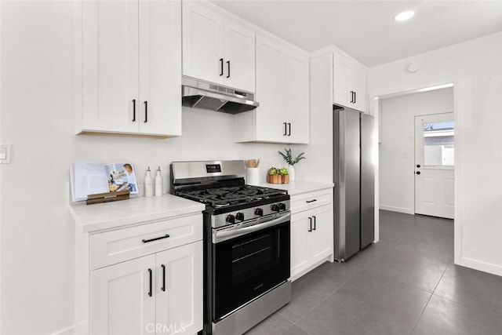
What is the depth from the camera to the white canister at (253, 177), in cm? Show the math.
Edges: (252, 167), (252, 185)
Physical size parallel to the image plane ≈ 19.5 cm
Apparent size = 185 - 167 = 18 px
Focal length ≈ 240 px
Depth = focal length · physical size / apparent size = 240 · 19.5 / 18 = 260.0 cm
